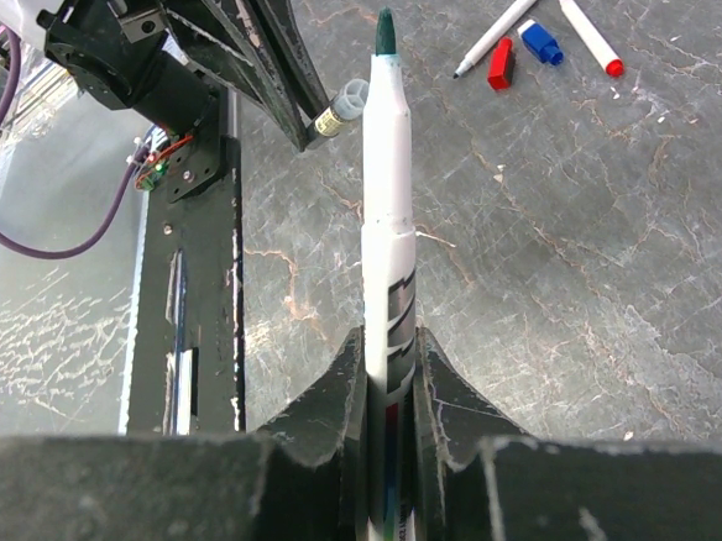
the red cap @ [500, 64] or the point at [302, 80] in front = point at [302, 80]
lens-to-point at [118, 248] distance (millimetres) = 545
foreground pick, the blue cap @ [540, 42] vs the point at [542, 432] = point at [542, 432]
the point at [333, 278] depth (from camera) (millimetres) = 362
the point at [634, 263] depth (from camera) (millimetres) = 250
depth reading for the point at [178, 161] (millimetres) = 529
